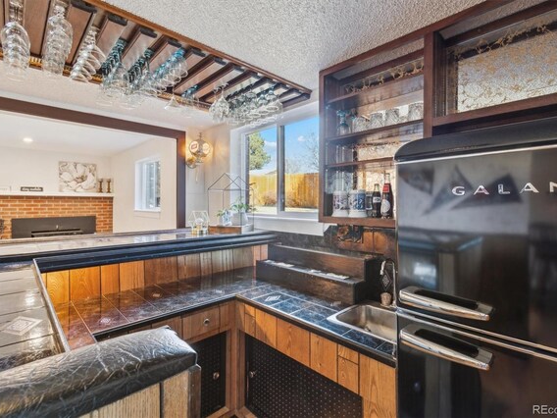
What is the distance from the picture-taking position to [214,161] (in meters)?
3.29

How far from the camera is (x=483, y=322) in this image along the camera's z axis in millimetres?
923

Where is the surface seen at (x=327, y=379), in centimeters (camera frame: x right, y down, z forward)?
(26, 89, 152)

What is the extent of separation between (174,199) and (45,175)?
11.6 feet

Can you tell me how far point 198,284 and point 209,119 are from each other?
1.71m

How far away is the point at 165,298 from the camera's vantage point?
1777 mm

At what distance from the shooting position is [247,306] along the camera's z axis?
5.94 ft

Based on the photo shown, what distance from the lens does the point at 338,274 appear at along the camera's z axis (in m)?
1.90

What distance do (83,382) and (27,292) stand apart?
32.8 inches

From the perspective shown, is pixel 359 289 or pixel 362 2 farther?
pixel 359 289

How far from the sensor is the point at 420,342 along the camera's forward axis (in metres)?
1.04

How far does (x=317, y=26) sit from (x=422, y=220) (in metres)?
1.06

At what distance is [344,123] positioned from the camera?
1.98m

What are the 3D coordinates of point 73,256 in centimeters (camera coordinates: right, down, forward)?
(-113, 26, 161)

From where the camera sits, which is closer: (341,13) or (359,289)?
(341,13)

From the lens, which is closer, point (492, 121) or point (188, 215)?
point (492, 121)

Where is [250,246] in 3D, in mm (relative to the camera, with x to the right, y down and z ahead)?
(-243, 330, 2543)

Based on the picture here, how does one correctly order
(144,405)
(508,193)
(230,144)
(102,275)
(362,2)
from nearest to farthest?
1. (144,405)
2. (508,193)
3. (362,2)
4. (102,275)
5. (230,144)

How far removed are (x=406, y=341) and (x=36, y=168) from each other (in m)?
6.37

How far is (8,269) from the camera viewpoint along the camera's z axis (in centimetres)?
134

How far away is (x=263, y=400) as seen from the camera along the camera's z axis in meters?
1.87

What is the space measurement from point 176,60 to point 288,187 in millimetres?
1369

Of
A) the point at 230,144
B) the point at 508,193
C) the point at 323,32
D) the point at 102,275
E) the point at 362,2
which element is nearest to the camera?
the point at 508,193
